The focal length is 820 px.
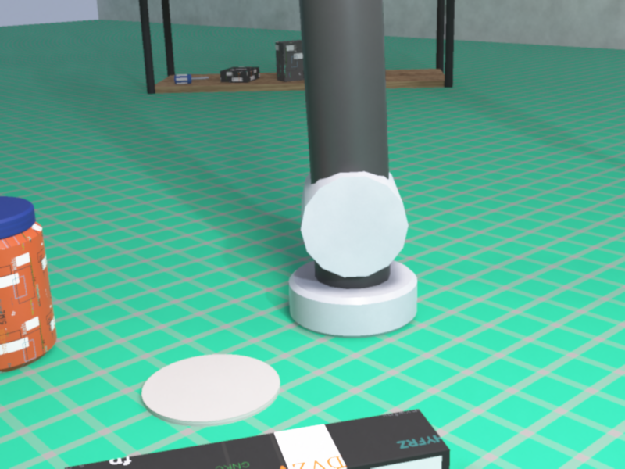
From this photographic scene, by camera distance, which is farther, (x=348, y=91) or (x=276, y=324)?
(x=276, y=324)

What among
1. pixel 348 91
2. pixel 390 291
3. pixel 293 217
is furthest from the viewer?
pixel 293 217

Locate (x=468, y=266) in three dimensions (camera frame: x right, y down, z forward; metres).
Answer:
(0.154, 0.031, 0.813)

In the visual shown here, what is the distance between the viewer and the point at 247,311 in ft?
2.371

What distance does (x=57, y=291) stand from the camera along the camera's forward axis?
2.558ft

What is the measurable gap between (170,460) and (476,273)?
1.416 feet

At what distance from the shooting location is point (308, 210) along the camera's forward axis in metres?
0.637

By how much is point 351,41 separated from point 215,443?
312 millimetres

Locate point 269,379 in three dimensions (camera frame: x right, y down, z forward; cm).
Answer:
(-3.1, 10.4, 59.4)

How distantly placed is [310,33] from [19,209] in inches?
10.07

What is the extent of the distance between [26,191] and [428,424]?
829mm

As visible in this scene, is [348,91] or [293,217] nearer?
[348,91]

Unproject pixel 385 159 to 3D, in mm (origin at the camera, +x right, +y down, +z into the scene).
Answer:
(58, -60, 656)

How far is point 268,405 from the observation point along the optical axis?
0.566 meters

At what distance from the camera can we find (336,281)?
2.211ft

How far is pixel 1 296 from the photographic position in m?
0.604

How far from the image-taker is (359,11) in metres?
0.606

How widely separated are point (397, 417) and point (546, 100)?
1.388m

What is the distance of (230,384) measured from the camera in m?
0.588

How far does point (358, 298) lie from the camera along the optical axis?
0.654m

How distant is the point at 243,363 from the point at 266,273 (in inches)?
7.78

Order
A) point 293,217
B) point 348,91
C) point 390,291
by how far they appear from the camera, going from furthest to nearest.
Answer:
1. point 293,217
2. point 390,291
3. point 348,91
